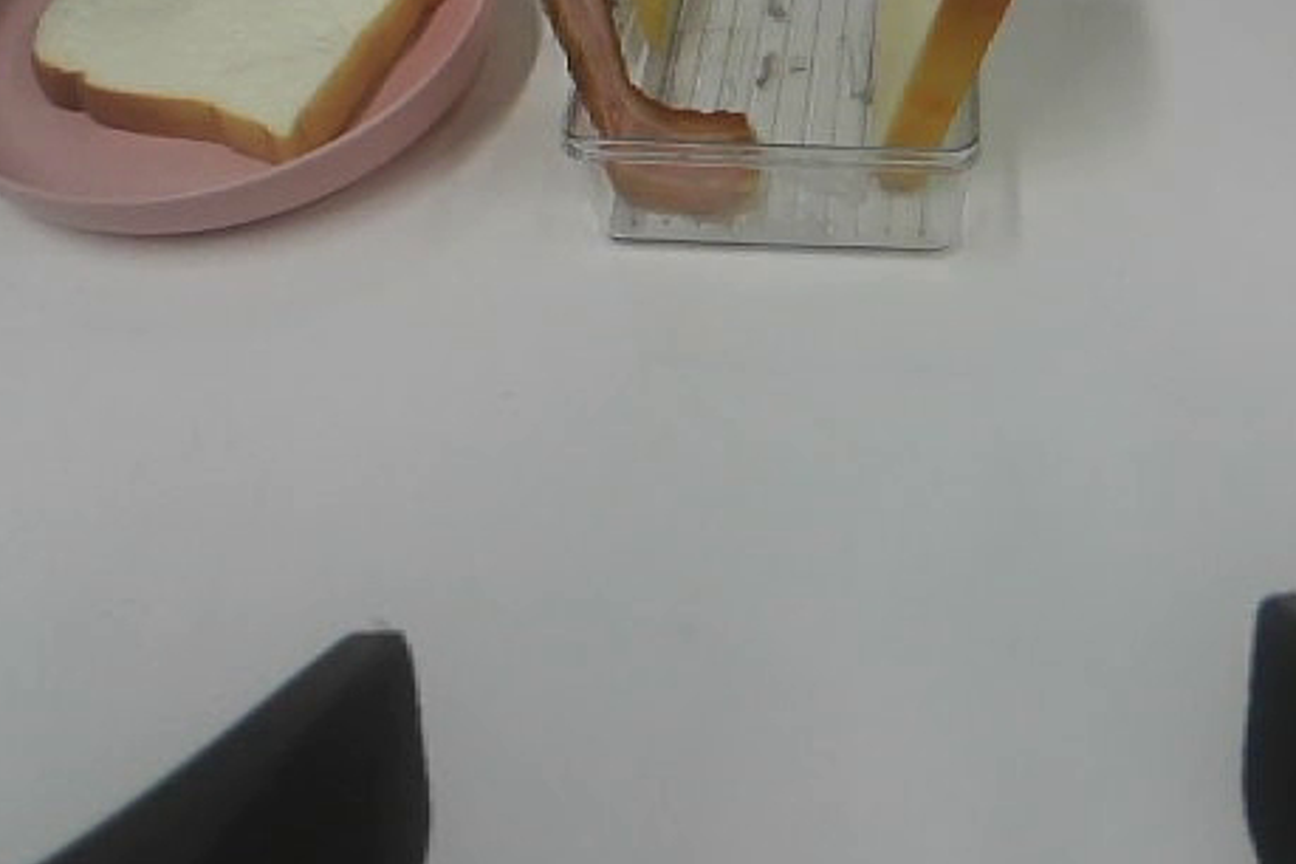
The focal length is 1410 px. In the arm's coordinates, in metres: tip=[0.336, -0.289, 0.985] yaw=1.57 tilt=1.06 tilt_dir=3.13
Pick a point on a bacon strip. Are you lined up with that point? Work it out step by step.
Bacon strip: at (696, 190)
Where the gripper would land, going straight down: below the image
Offset right in the image ≈ -0.028 m
Offset up in the image ≈ 0.277 m
Image right, in the arm's axes = (cos(yaw), sin(yaw)) = (cos(1.57), sin(1.57)) = (0.001, 1.000)
Image up, in the arm's axes = (-sin(yaw), cos(yaw)) = (-1.000, 0.001)
Move = offset right × image right + offset up × image up = -0.028 × (0.001, 1.000) + 0.277 × (-1.000, 0.001) = (-0.277, -0.028) m
New position = tip + move = (0.336, -0.289) + (-0.277, -0.028) = (0.059, -0.317) m
Distance to move = √((-0.277)² + (-0.028)²) = 0.278 m
Lined up (within 0.02 m)? 0.278 ≥ 0.02, so no
